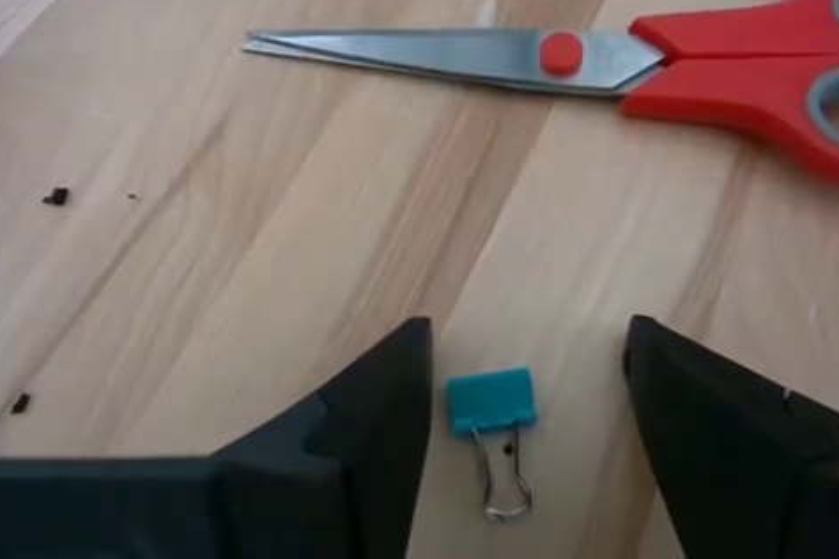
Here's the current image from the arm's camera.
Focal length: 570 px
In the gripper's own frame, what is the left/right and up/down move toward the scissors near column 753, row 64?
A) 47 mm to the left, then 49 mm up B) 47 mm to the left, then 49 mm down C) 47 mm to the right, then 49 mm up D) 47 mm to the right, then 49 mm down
C
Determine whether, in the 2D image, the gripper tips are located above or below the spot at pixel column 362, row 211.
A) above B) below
B
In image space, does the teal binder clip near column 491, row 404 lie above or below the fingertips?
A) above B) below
B
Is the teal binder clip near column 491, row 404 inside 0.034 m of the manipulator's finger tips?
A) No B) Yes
B
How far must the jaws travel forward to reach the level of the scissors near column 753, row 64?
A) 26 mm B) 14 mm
A
